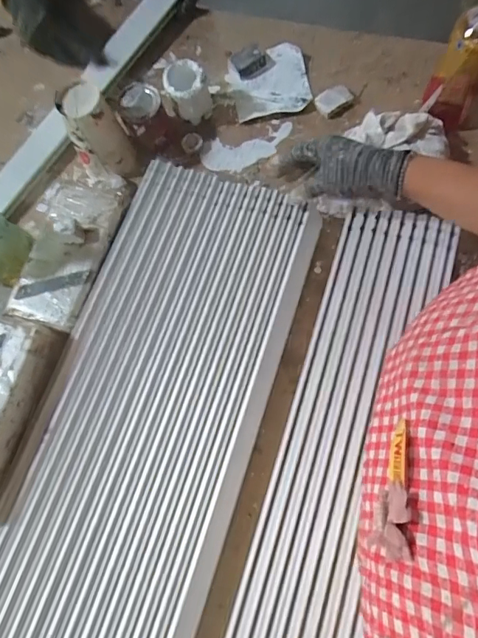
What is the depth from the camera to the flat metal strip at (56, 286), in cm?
56.6
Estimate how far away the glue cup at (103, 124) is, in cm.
62.6
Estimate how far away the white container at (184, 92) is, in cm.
65.4
